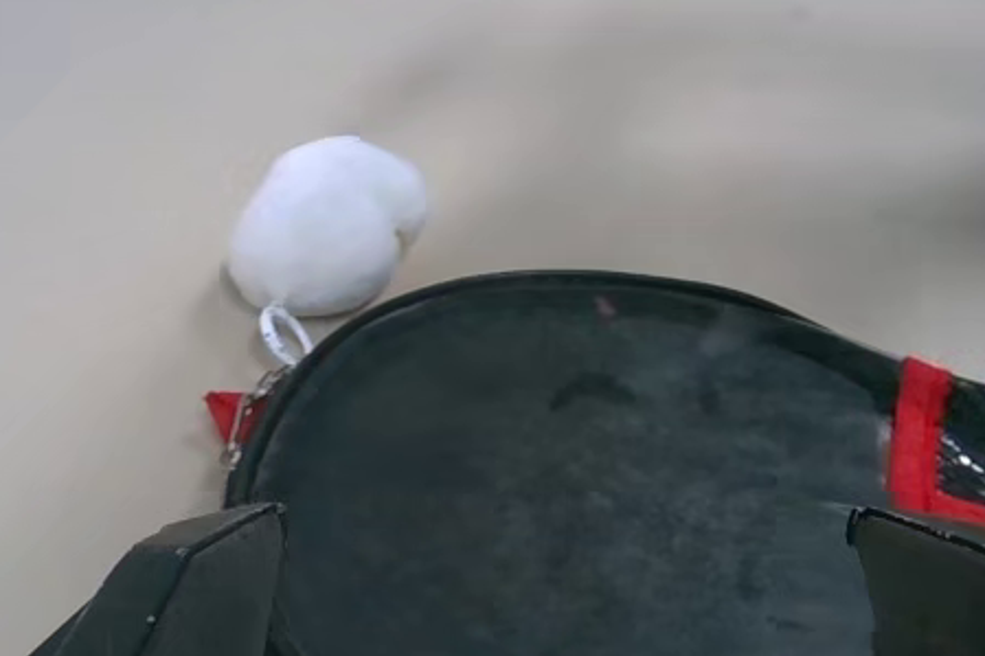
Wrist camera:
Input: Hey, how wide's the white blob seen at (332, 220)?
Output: 4.7 cm.
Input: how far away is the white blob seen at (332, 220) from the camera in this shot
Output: 25.9 cm.
